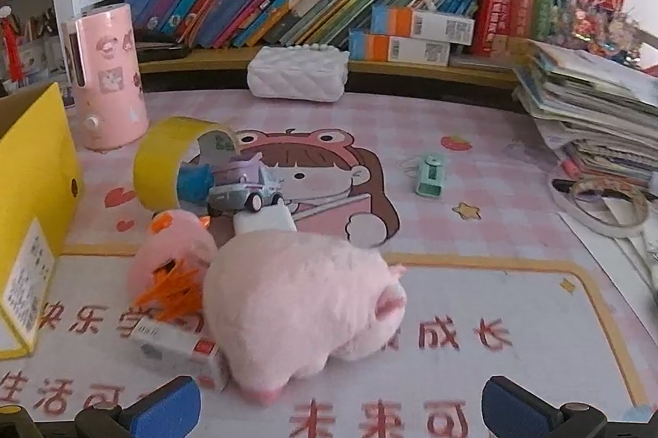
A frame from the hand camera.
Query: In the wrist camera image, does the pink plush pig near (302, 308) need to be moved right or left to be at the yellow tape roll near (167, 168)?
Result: left
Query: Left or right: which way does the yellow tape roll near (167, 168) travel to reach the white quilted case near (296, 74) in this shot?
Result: right
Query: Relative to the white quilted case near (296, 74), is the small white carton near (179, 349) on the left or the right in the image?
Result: left
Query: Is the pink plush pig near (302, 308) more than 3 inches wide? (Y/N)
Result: Y
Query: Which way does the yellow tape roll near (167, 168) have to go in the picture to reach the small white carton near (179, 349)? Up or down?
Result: down
